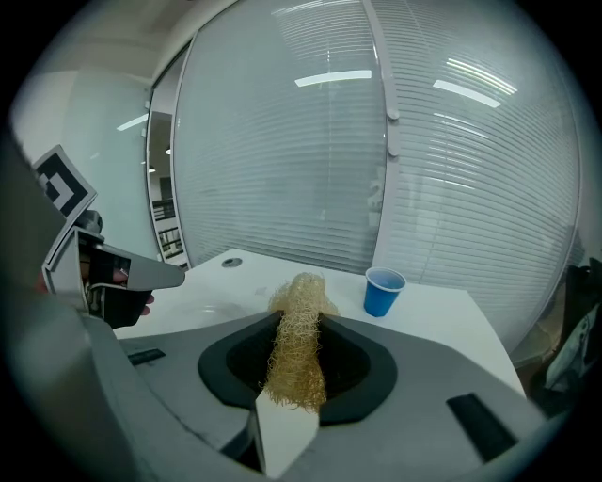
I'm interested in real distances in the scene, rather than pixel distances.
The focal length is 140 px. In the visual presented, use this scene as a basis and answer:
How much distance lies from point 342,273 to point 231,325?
0.324 m

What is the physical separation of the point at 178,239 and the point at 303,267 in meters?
2.195

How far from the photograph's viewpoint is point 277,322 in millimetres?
87

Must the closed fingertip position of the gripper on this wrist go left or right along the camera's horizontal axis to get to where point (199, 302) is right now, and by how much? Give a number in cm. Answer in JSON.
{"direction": "left", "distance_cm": 20.5}

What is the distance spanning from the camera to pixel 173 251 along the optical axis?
162.1 centimetres

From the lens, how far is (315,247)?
451mm

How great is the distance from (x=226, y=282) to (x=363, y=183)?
0.435 metres

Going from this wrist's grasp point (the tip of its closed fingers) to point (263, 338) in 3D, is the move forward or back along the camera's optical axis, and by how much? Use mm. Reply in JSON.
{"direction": "back", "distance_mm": 33}

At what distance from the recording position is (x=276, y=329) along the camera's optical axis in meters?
0.087

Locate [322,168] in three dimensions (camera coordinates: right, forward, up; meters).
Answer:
(0.058, 0.370, 0.199)

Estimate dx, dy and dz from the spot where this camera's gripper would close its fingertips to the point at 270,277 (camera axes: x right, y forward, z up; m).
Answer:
(-0.072, 0.241, -0.041)

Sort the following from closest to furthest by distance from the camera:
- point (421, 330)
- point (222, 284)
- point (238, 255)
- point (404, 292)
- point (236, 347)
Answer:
point (236, 347), point (421, 330), point (404, 292), point (222, 284), point (238, 255)

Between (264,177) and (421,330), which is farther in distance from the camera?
(264,177)

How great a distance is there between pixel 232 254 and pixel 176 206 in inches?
26.08

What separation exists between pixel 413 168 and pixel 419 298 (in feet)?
1.038

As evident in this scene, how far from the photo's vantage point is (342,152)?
336 millimetres

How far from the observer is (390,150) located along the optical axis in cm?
28.3

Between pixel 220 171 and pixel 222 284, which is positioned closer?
pixel 222 284

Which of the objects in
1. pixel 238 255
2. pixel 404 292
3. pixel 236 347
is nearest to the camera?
pixel 236 347

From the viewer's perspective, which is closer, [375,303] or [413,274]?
[375,303]

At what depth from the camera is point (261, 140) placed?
405 mm

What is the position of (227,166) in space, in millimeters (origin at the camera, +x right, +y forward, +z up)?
(-293, 486, 292)

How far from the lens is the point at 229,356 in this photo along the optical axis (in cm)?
4.7

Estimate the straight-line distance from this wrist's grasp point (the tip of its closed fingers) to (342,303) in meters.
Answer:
0.193

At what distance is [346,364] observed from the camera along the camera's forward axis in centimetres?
5.9

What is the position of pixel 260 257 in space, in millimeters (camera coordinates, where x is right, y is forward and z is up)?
(-135, 448, -56)

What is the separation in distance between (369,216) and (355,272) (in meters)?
0.177
